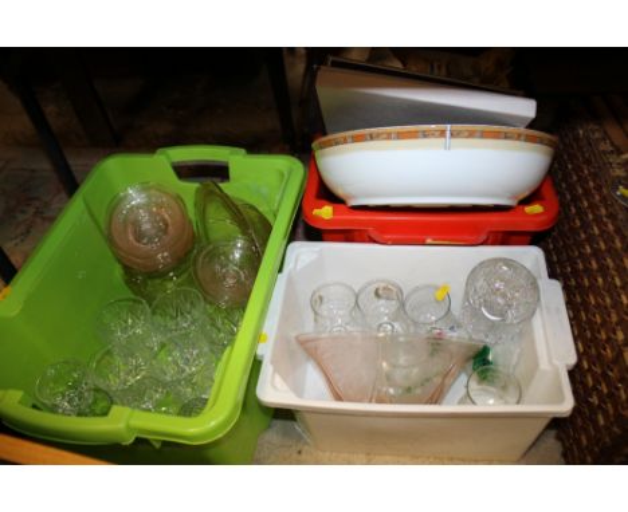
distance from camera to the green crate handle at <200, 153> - 109.7 centimetres
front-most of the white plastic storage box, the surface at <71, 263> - The white plastic storage box
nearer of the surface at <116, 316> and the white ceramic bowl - The white ceramic bowl
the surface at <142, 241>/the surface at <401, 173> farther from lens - The surface at <142, 241>
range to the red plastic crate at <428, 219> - 93.1 centimetres
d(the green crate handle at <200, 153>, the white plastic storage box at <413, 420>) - 55.5 centimetres
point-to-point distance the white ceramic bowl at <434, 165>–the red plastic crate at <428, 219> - 12.9 centimetres
